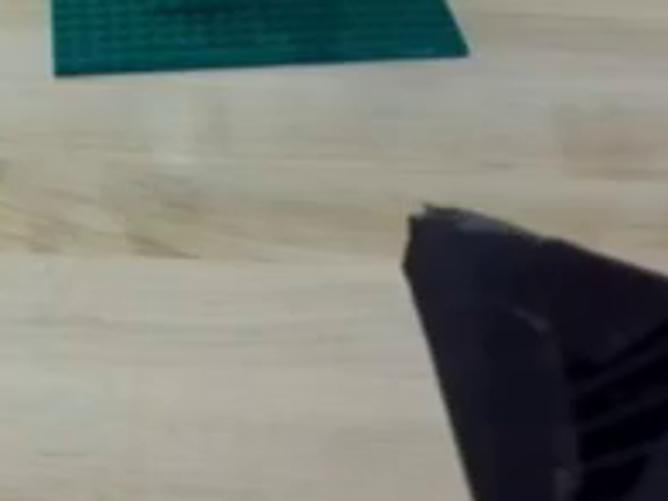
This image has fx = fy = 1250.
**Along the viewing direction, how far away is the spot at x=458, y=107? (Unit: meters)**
Somewhere near 0.470 meters.

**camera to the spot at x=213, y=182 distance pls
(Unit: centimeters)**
Around 42.7 centimeters.

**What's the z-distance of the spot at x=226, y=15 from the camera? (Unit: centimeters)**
Depth: 49.4 centimeters.

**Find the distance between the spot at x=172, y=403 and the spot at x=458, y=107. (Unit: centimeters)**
Just about 17.4 centimeters.

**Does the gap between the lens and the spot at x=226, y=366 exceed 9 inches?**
yes

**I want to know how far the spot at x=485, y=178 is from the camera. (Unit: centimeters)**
It's roughly 44.3 centimeters from the lens.

